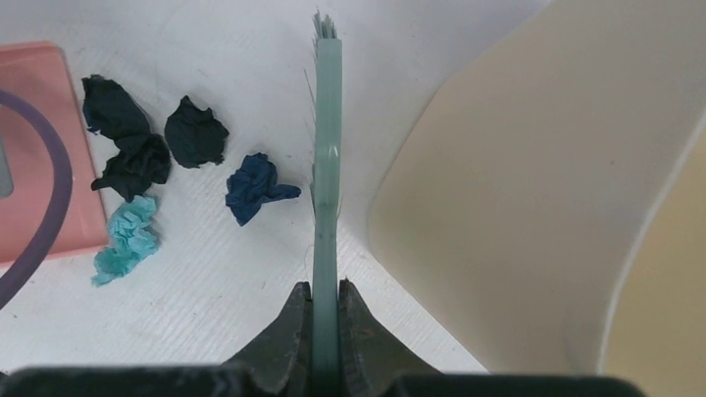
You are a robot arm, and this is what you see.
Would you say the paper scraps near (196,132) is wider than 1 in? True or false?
True.

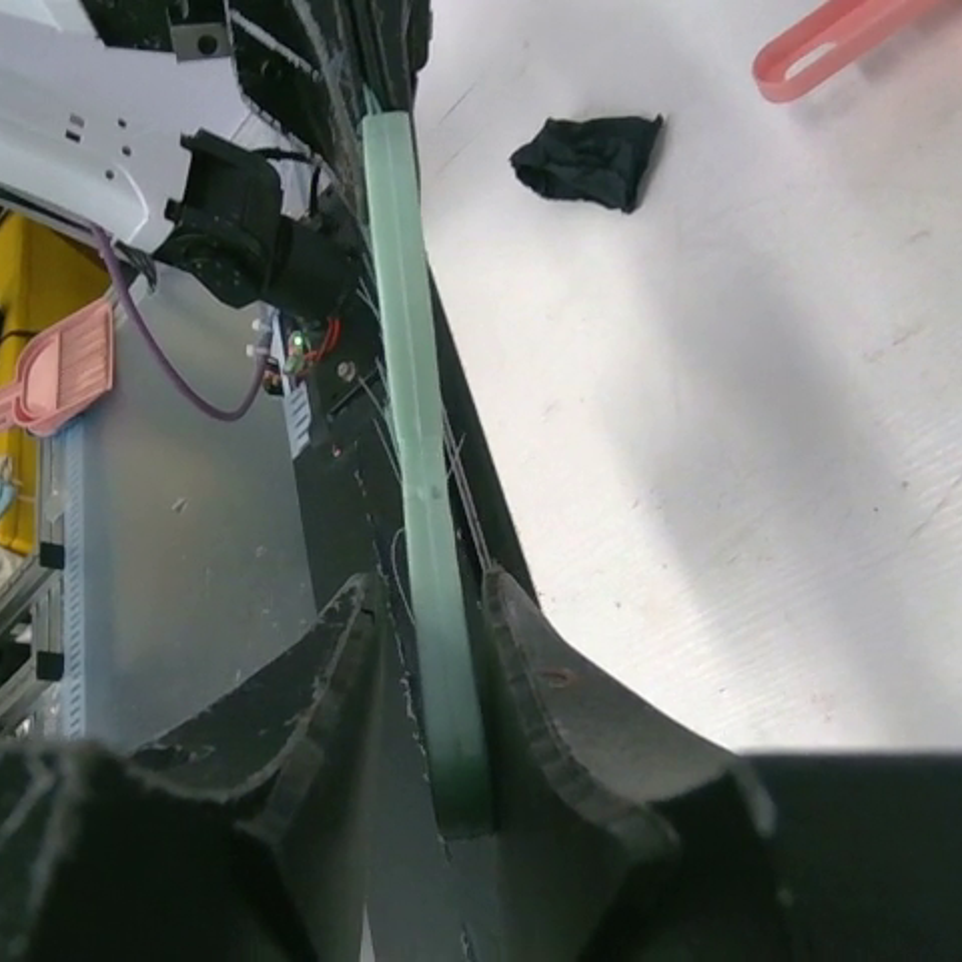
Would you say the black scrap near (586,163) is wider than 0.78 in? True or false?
True.

